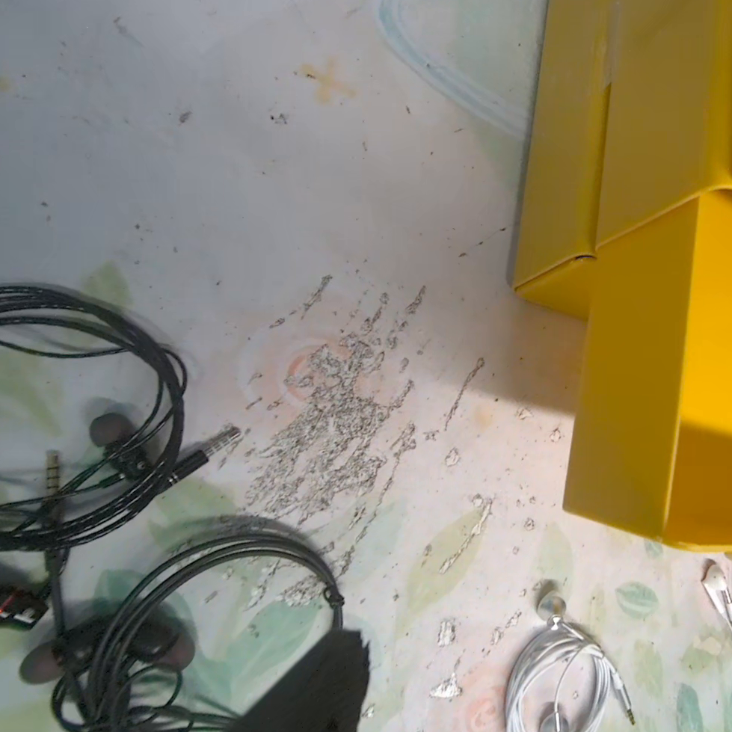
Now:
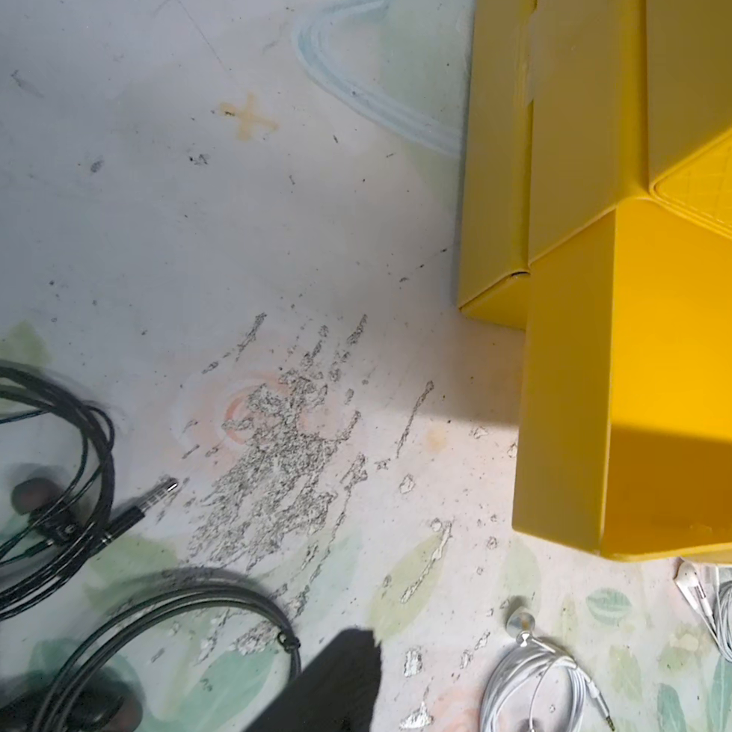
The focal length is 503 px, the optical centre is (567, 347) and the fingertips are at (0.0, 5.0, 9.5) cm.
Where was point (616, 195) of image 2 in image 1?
[701, 182]
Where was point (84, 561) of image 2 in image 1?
[151, 498]
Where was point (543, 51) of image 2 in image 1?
[625, 35]
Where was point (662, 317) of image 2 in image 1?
[729, 314]
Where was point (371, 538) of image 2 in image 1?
[416, 507]
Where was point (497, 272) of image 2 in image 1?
[559, 254]
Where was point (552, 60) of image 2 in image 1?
[634, 45]
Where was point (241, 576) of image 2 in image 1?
[292, 529]
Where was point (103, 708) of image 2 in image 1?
[160, 641]
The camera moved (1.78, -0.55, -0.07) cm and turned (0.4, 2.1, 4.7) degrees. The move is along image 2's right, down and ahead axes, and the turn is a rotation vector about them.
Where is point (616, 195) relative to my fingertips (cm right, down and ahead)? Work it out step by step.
Same point in image 1: (701, 182)
Lens distortion: small
Corrected for the turn = (701, 182) rotated by (-0.4, -2.1, -4.7) degrees = (668, 178)
Disparity in x = 668 − 616 = 52 px
Pixels from centre = 668 − 567 = 101 px
Depth = (focal length × move right − pixels from centre × move ahead) ÷ disparity = (503 × 1.78 − 101 × (-0.07)) ÷ 52 = (895.34 − (-7.07)) ÷ 52 = 902.41 ÷ 52 = 17.4 cm
Right of the camera ≈ 1.7 cm
Down from the camera ≈ -4.9 cm
From the fingertips = (right, down, depth) − fingertips = (1.7, -4.9, 17.4) − (0.0, 5.0, 9.5) = (1.7, -9.9, 7.9) cm
Between the fingers? no
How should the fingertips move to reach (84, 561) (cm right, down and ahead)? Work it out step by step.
Same point in image 1: (151, 498)
Lens distortion: small
Corrected for the turn = (151, 498) rotated by (-0.4, -2.1, -4.7) degrees = (133, 542)
Disparity in x = 133 − 84 = 49 px
Pixels from centre = 133 − 567 = -434 px
Depth = (focal length × move right − pixels from centre × move ahead) ÷ disparity = (503 × 1.78 − (-434) × (-0.07)) ÷ 49 = (895.34 − 30.38) ÷ 49 = 864.96 ÷ 49 = 17.7 cm
Right of the camera ≈ -17.0 cm
Down from the camera ≈ 7.0 cm
From the fingertips = (right, down, depth) − fingertips = (-17.0, 7.0, 17.7) − (0.0, 5.0, 9.5) = (-17.0, 2.0, 8.2) cm
Between the fingers? no
